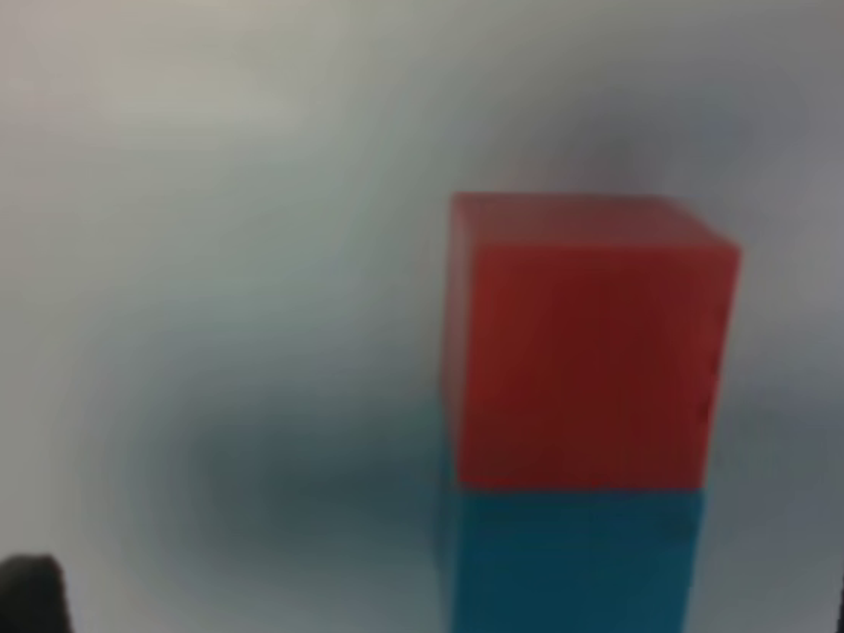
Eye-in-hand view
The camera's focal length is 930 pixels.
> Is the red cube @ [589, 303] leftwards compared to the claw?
No
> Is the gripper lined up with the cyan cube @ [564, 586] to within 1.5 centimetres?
No
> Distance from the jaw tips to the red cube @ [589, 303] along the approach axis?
Around 3.0 centimetres to go.
